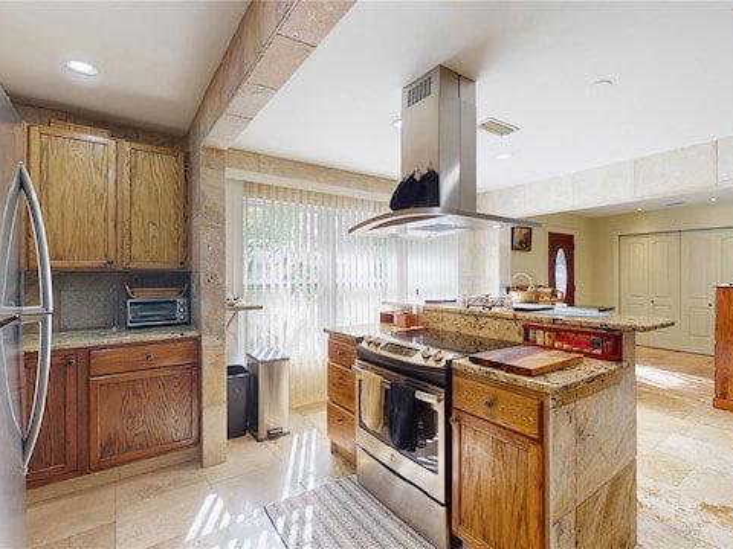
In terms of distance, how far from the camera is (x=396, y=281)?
478cm

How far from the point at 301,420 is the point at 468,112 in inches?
118

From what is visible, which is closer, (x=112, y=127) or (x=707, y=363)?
(x=112, y=127)

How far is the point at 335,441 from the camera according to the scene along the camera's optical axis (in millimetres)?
2818

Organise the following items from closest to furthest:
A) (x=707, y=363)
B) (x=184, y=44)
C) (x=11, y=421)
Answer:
(x=11, y=421), (x=184, y=44), (x=707, y=363)

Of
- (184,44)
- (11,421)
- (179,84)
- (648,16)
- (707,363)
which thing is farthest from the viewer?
(707,363)

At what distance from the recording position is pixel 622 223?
22.1 feet

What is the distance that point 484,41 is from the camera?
5.94ft

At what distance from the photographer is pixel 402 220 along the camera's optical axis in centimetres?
217

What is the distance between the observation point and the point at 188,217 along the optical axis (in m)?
3.03

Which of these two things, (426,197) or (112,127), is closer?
(426,197)

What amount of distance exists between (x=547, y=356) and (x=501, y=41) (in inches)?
60.9

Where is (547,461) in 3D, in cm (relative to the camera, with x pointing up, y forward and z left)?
(-71, 138, -69)

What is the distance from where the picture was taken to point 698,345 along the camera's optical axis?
19.0ft

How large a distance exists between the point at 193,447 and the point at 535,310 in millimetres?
2583

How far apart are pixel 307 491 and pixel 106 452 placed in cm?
131

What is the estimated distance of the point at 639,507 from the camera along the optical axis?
6.89 ft

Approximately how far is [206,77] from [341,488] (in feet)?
8.76

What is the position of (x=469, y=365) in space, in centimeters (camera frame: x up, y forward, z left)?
(-42, 169, -48)

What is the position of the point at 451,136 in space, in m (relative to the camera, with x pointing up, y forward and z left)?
(0.81, 2.15, -0.50)

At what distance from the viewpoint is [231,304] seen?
335 centimetres

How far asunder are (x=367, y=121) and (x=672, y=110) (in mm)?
2153

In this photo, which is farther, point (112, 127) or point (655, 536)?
point (112, 127)
